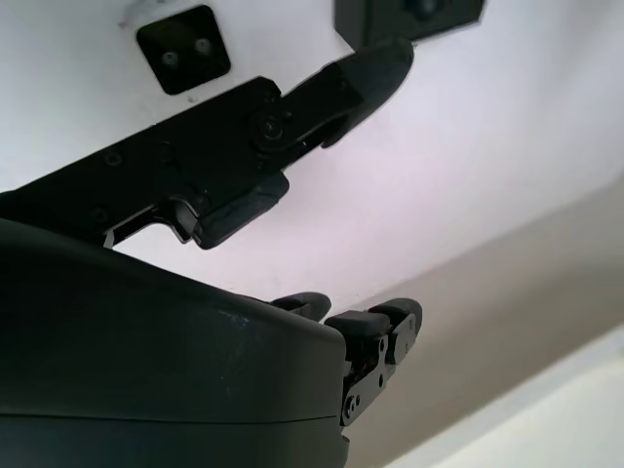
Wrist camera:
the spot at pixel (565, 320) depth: 67.9 cm.
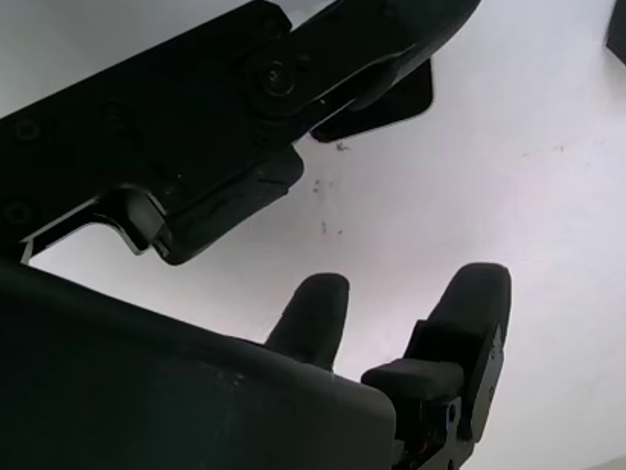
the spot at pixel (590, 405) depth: 47.8 cm.
